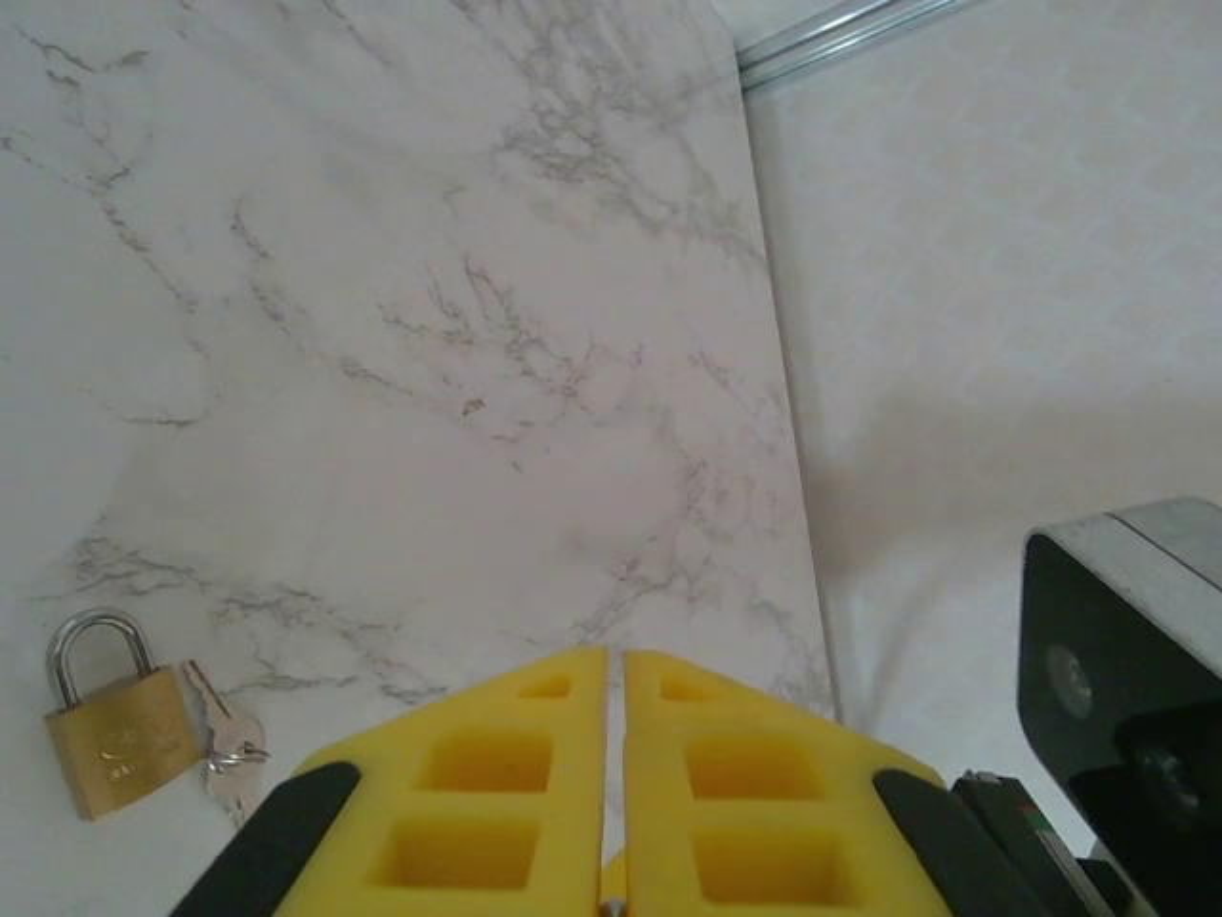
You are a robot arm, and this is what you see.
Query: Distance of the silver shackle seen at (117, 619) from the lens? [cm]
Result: That's 17 centimeters.
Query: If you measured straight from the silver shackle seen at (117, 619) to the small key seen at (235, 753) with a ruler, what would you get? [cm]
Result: Close to 5 centimeters.
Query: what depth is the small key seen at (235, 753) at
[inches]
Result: Depth: 8 inches.
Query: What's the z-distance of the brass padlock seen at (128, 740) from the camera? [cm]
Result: Its depth is about 16 centimeters.
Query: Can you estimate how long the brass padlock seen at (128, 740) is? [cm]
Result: About 4 centimeters.
